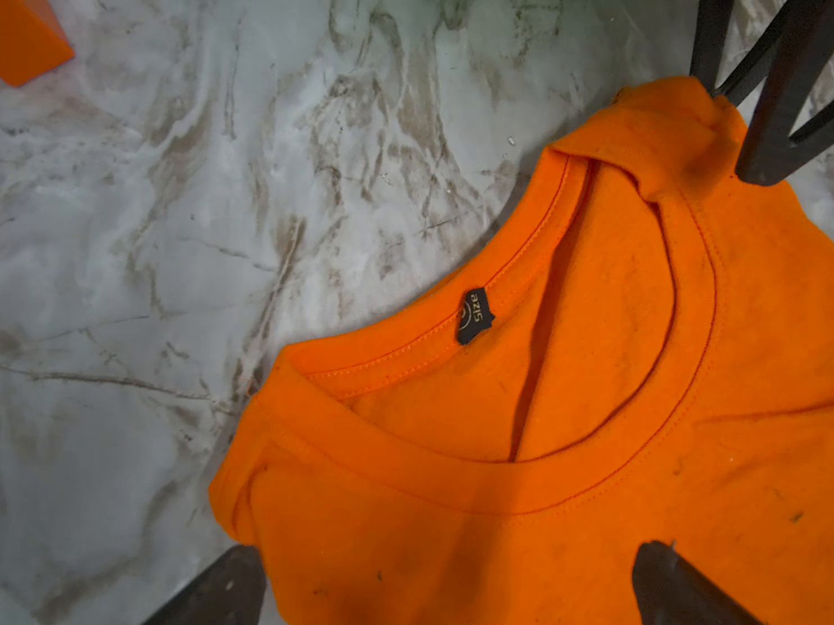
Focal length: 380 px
> How far from the camera would you say the orange t-shirt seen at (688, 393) is?
The camera is 14.9 centimeters from the orange t-shirt.
> Q: lateral offset of the orange t-shirt from the end effector's fingertips.
That's 9.3 centimeters to the right.
